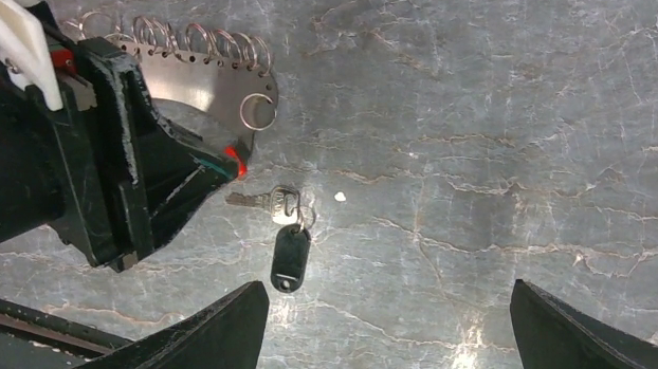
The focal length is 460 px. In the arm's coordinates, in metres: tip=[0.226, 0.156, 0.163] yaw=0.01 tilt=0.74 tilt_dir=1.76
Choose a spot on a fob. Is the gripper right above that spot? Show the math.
Fob: at (294, 240)
Going straight down, the gripper lands at: (428, 229)
Error right in the image ≈ -0.090 m
Error up in the image ≈ -0.009 m
Image right, in the arm's axes = (cos(yaw), sin(yaw)) = (cos(0.01), sin(0.01)) = (1.000, 0.010)
Image up, in the arm's axes = (-sin(yaw), cos(yaw)) = (-0.010, 1.000)
Move = error right · image right + error up · image up = -0.090 · (1.000, 0.010) + (-0.009) · (-0.010, 1.000) = (-0.090, -0.010) m
Goal = tip + move = (0.226, 0.156) + (-0.090, -0.010) = (0.136, 0.146) m
Distance to move = √((-0.090)² + (-0.010)²) = 0.091 m
Lined up (within 0.02 m)? 0.091 ≥ 0.02, so no
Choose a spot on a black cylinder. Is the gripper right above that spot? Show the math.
Black cylinder: at (4, 192)
Going straight down, the gripper lands at: (428, 229)
Error right in the image ≈ -0.139 m
Error up in the image ≈ 0.032 m
Image right, in the arm's axes = (cos(yaw), sin(yaw)) = (cos(0.01), sin(0.01)) = (1.000, 0.010)
Image up, in the arm's axes = (-sin(yaw), cos(yaw)) = (-0.010, 1.000)
Move = error right · image right + error up · image up = -0.139 · (1.000, 0.010) + 0.032 · (-0.010, 1.000) = (-0.139, 0.031) m
Goal = tip + move = (0.226, 0.156) + (-0.139, 0.031) = (0.087, 0.187) m
Distance to move = √((-0.139)² + 0.031²) = 0.142 m
Lined up (within 0.02 m)? 0.142 ≥ 0.02, so no
